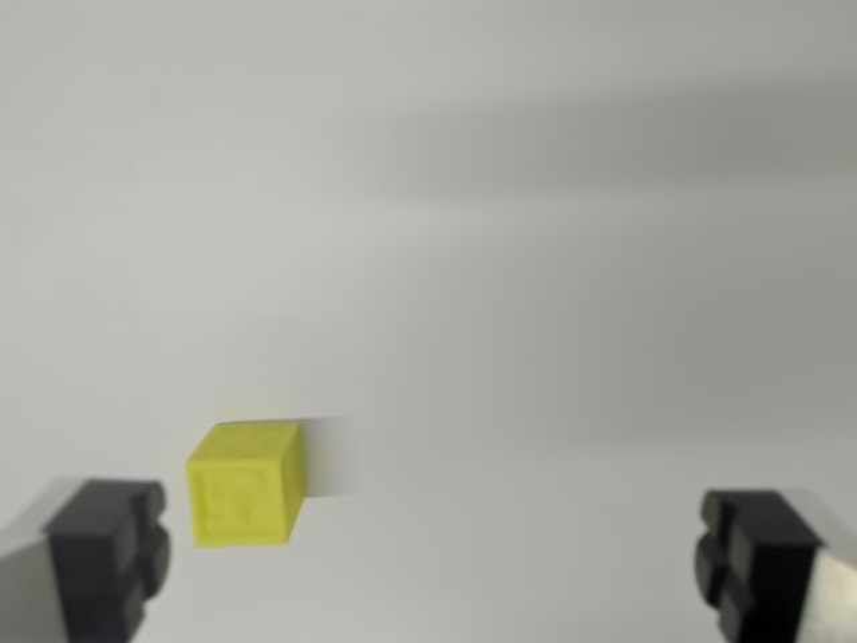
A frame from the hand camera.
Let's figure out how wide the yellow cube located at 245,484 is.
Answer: 7.2 cm.
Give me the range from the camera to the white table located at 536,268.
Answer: 41.2 cm.
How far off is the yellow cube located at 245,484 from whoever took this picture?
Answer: 39.2 cm.
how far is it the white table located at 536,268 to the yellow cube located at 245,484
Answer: 21.3 cm.
